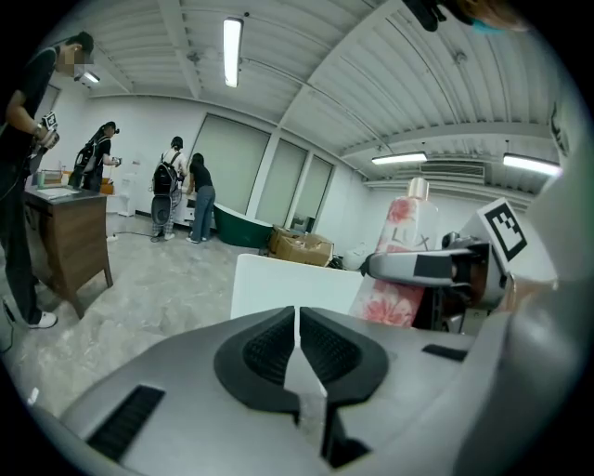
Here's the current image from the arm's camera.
Looking through the camera, the spot at pixel (324,187) is about 389 centimetres away.
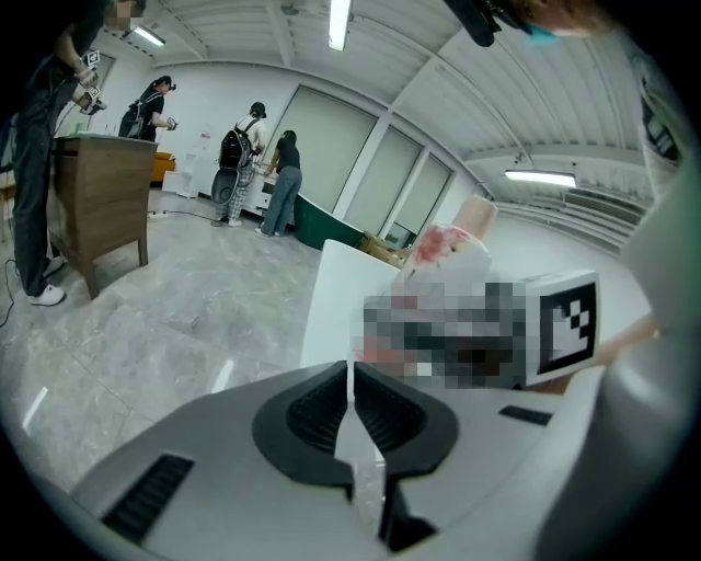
Looking through the camera, the spot at pixel (217,352) is about 62 centimetres away.
